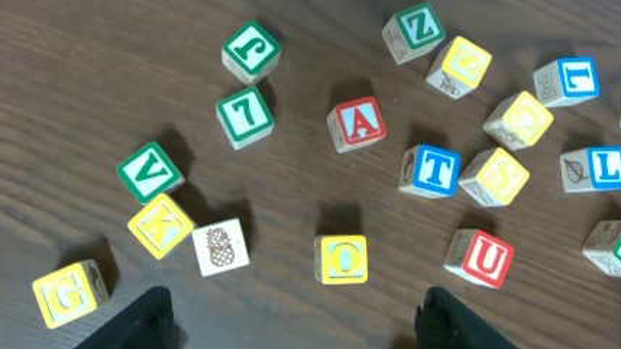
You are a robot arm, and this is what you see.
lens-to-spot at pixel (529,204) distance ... 36.5 centimetres.
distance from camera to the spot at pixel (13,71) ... 31.5 centimetres.
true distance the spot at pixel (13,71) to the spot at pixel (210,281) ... 20.0 centimetres.
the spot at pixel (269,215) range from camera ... 33.2 centimetres.
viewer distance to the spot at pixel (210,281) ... 32.1 centimetres.
